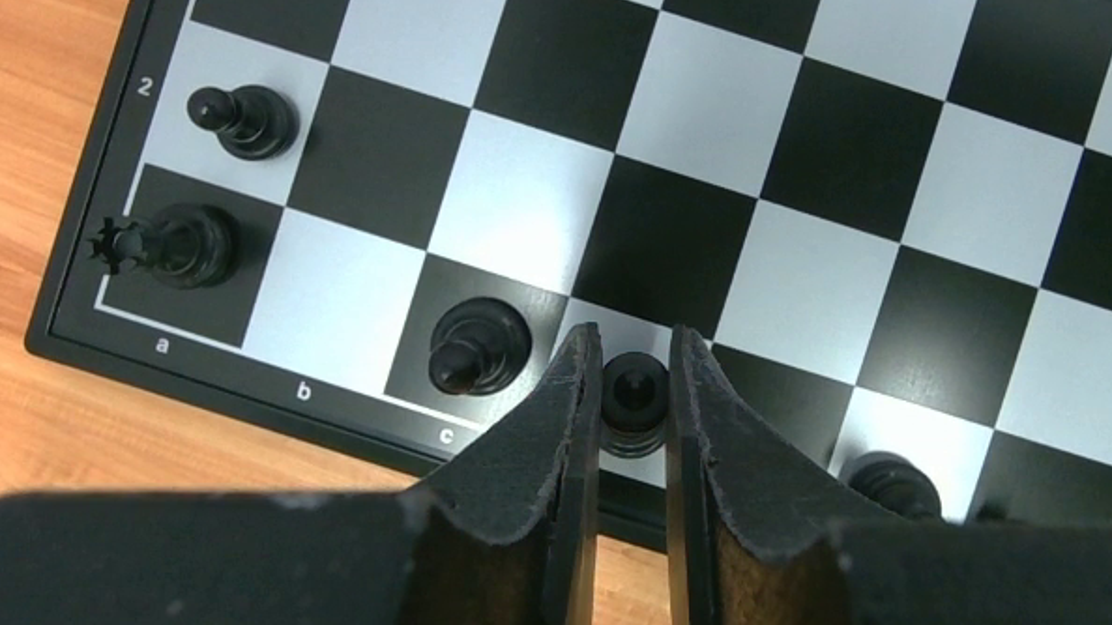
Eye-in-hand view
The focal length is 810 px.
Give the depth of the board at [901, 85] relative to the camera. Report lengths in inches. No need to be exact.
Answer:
7 in
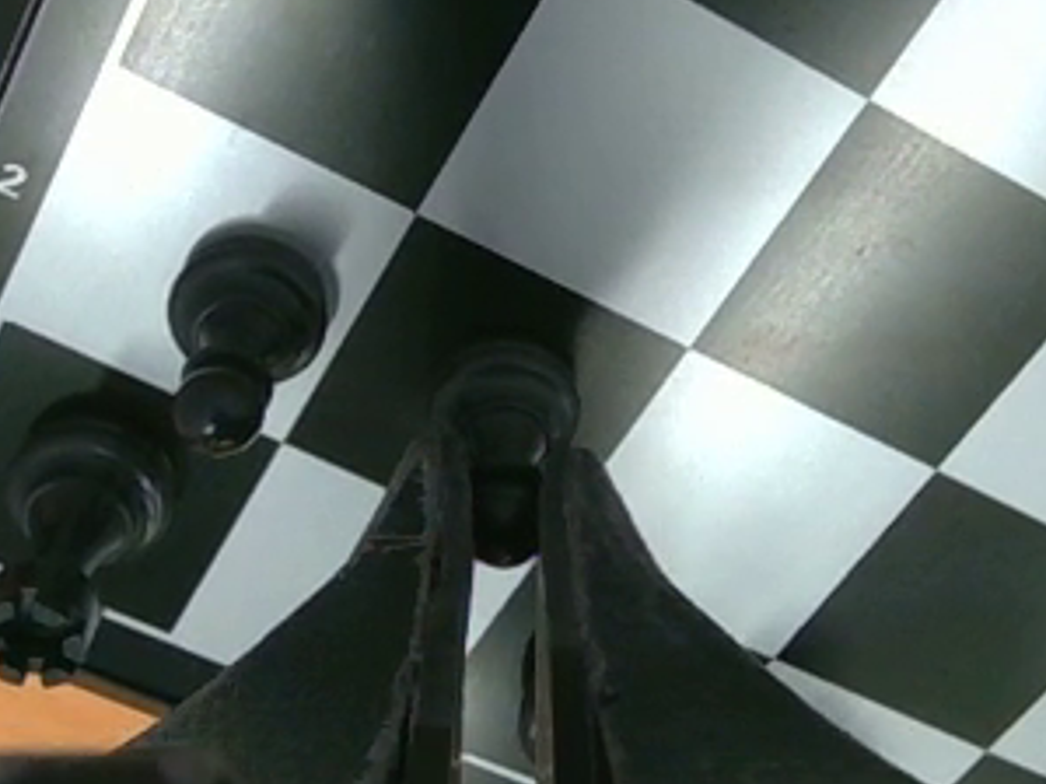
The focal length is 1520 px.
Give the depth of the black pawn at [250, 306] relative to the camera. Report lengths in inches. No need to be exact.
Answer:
6 in
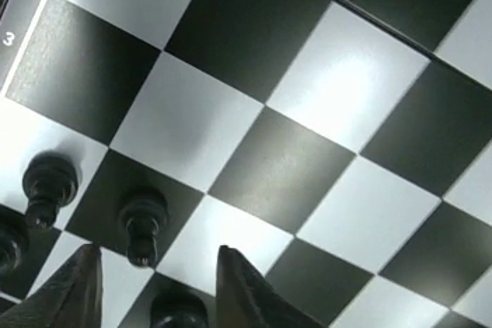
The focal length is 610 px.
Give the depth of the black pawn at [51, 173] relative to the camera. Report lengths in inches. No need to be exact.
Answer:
7 in
